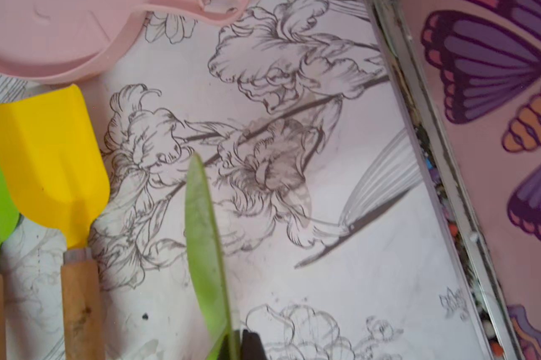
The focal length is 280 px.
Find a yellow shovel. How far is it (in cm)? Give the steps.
Position in the image: (41, 130)
Edge pixels: (30, 98), (103, 342)
Size in the image = √((103 − 30)² + (342 − 98)²) = 255 px
Actual size ≈ 15.7 cm
Depth = focal length × actual size ÷ size in the image = 280 × 15.7 ÷ 255 = 17.2 cm
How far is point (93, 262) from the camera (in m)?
0.189
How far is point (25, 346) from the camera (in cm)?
20.0
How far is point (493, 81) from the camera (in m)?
0.190
